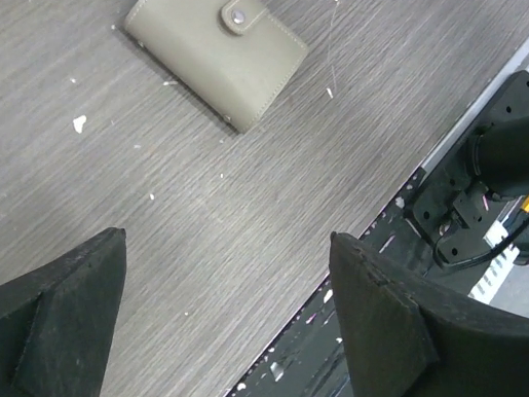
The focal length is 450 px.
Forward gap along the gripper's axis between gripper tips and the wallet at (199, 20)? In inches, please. I'd say 6.9 in.
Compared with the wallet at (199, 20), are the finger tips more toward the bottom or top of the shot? The finger tips are closer to the bottom edge than the wallet at (199, 20).
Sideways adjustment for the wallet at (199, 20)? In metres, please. Around 0.019 m left.
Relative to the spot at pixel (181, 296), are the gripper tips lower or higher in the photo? In the photo, the gripper tips appear higher than the spot at pixel (181, 296).
